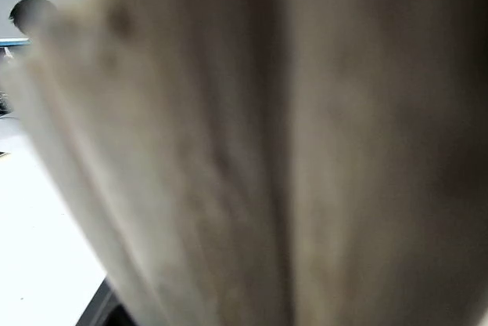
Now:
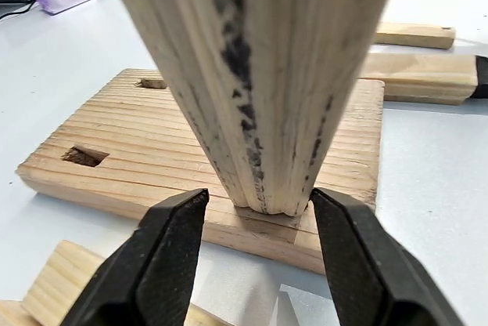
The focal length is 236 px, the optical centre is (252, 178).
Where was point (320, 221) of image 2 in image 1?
out of view
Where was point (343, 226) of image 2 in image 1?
out of view
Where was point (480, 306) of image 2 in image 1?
out of view
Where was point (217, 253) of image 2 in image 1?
out of view
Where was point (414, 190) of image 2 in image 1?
out of view
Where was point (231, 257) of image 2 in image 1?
out of view
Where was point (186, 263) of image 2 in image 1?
out of view
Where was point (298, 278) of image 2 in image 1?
out of view
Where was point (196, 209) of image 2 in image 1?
out of view
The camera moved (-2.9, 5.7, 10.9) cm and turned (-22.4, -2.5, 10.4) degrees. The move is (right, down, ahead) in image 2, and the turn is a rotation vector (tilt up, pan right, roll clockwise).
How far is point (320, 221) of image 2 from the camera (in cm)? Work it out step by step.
In image 1: out of view, so can't triangulate
Depth ~ 9.0 cm
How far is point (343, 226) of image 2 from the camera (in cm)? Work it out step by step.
In image 1: out of view, so can't triangulate
Depth ~ 6.8 cm
